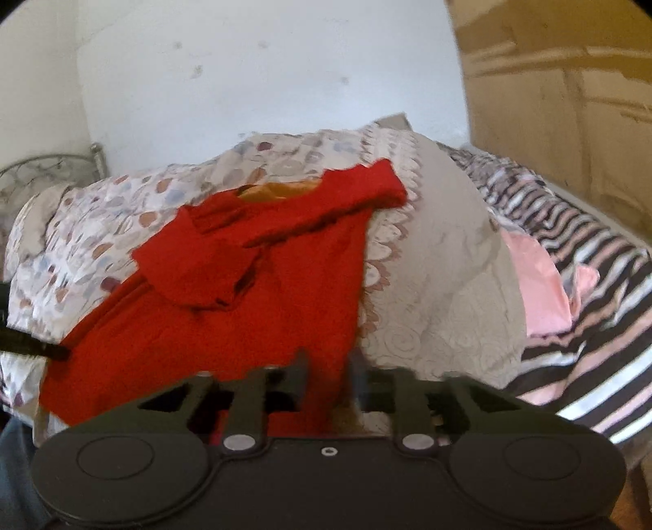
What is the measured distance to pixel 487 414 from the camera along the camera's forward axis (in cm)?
6.3

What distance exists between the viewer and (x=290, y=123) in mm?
1448

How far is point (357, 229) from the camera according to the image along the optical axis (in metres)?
0.33

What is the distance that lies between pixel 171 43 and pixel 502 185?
1873 millimetres

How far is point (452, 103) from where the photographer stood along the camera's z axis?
1281 mm

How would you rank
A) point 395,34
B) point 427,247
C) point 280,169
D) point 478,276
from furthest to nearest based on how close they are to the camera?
point 395,34
point 280,169
point 427,247
point 478,276

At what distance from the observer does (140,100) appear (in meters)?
1.38

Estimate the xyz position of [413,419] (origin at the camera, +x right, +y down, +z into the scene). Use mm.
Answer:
(20, 33, 65)

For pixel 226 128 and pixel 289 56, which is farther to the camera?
pixel 226 128

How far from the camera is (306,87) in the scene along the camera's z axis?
133.6 cm

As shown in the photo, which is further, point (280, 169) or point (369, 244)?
point (280, 169)

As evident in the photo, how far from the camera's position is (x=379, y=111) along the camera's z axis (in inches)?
53.71

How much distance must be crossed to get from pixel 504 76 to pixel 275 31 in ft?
3.73

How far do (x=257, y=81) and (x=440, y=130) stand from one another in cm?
99.4

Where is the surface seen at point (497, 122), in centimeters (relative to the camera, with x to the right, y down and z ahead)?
(68.7, -64.6, 98.5)

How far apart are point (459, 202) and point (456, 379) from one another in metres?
0.41

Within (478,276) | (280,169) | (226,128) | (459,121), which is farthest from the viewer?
(226,128)

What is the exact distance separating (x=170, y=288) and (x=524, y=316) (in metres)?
0.34

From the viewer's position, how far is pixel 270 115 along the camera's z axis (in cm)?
143.0

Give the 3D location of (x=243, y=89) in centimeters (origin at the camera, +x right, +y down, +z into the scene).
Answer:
(-46.0, -103.0, 135.6)

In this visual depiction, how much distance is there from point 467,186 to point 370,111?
1.11 m

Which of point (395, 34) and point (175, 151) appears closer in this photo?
point (395, 34)

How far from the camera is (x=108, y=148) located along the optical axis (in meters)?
1.56
